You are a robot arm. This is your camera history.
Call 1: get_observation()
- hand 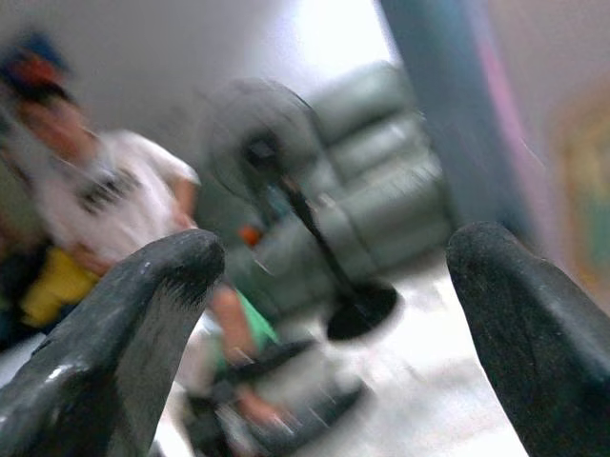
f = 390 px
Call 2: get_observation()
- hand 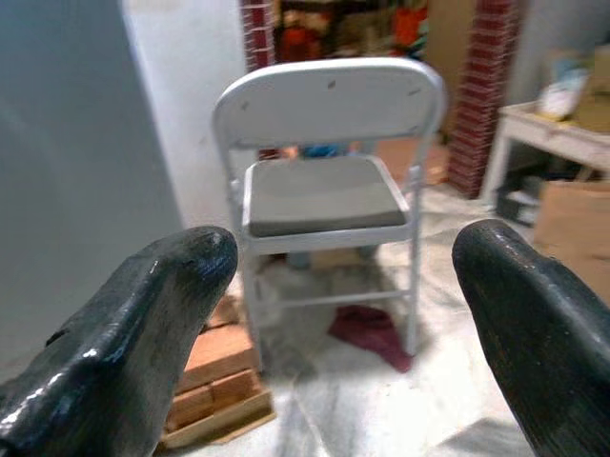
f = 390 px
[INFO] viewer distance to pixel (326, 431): 85.1 cm
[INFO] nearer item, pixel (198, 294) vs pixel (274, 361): pixel (198, 294)
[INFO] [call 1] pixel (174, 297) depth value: 7.8 cm
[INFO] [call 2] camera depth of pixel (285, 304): 94.1 cm
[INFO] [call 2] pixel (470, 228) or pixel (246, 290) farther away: pixel (246, 290)
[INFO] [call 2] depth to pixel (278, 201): 92.0 cm
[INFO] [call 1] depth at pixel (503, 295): 7.6 cm
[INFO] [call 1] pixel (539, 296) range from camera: 6.5 cm
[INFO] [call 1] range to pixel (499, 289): 7.7 cm
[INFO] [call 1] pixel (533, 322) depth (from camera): 6.6 cm
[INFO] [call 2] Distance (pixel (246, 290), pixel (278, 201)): 22.2 cm
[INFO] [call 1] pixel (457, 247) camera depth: 9.3 cm
